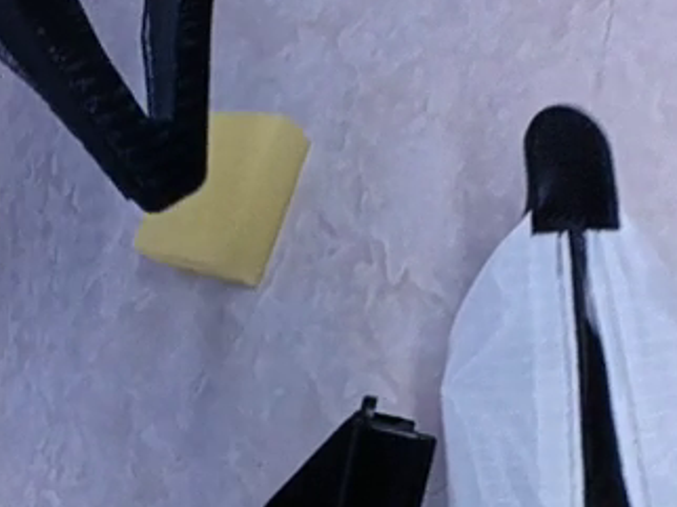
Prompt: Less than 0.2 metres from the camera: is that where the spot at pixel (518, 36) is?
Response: no

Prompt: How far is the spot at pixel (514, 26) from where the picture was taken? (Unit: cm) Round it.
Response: about 36 centimetres

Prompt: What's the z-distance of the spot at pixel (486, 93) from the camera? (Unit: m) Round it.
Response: about 0.36 metres

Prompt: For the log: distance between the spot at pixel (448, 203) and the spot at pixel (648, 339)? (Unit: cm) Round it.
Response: about 16 centimetres

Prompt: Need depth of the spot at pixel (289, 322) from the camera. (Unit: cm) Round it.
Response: about 36 centimetres

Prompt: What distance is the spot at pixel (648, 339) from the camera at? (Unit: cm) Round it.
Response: about 20 centimetres

